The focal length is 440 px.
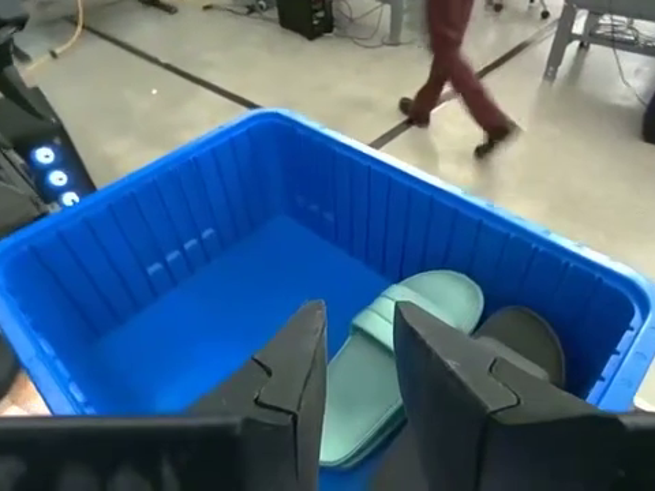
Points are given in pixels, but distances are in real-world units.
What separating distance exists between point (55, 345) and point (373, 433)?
0.322 metres

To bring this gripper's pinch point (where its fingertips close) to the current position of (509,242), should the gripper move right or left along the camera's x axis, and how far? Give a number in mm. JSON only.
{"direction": "right", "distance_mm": 183}

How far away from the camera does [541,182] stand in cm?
210.8

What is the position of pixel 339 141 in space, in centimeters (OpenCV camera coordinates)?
(1.5, -13.9, 59.1)

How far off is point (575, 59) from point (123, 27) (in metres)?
3.617

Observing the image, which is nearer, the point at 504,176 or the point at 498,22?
the point at 504,176

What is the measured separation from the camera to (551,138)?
235.2 centimetres

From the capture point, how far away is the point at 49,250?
1.682 ft

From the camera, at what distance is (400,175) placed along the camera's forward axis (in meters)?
0.538

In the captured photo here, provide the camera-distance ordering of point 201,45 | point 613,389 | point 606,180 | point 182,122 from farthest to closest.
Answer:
point 201,45 → point 182,122 → point 606,180 → point 613,389

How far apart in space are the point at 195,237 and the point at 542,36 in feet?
11.556

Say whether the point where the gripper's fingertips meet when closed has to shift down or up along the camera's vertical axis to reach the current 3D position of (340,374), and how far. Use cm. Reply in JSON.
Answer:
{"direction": "down", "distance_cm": 12.1}

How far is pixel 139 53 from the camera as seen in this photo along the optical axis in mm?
3422

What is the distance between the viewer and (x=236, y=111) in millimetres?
2754

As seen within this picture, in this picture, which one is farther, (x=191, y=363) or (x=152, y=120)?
(x=152, y=120)

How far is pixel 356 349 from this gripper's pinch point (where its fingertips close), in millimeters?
389

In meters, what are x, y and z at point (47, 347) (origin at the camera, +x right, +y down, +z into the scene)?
(-0.251, 0.091, 0.395)

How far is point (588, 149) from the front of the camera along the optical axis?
89.29 inches

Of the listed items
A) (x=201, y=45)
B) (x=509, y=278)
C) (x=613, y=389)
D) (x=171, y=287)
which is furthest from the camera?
(x=201, y=45)

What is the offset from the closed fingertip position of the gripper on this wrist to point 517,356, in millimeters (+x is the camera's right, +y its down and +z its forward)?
(176, 91, 324)

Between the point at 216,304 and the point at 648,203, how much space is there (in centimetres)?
208.8

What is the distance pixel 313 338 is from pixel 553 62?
3242 millimetres

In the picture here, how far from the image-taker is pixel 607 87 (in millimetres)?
2683

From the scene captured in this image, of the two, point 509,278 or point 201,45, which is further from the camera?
point 201,45

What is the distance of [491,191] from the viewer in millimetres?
2079

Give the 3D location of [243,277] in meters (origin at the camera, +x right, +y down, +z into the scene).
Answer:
(-0.129, 0.049, 0.687)

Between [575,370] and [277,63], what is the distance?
3121 millimetres
